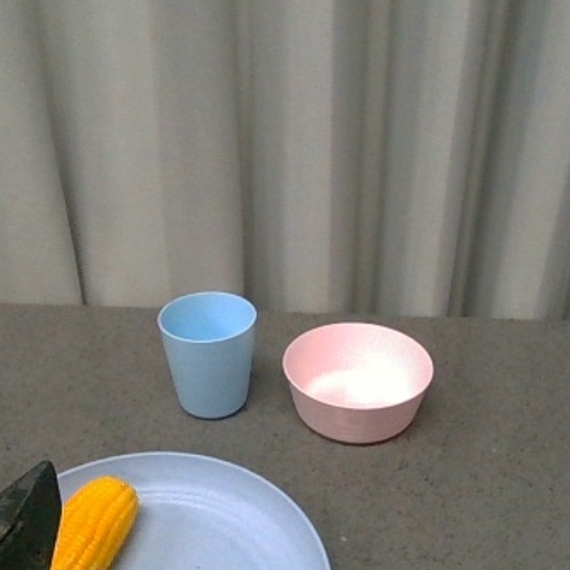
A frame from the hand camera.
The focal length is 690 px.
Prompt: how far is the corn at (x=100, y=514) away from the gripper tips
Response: About 0.347 meters.

